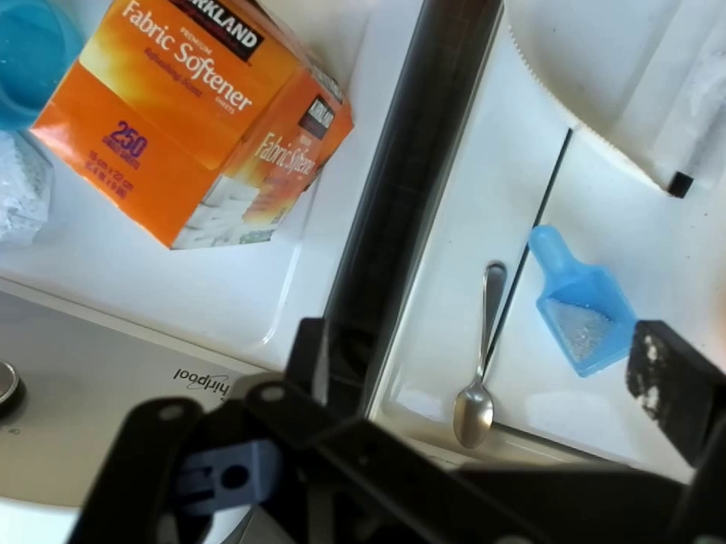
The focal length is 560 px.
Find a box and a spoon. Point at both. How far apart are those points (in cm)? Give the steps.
Box: at (197, 117), depth ≈ 30.1 cm
Spoon: at (473, 404), depth ≈ 50.2 cm
Difference in the image plane ≈ 27.1 cm
Depth difference = 50.2 - 30.1 = 20.1 cm
Total distance = √(difference in the image plane² + depth difference²) = √(27.1² + 20.1²) = 33.7 cm
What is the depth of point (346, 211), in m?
0.49
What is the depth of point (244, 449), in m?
0.11
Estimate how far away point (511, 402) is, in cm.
51.5
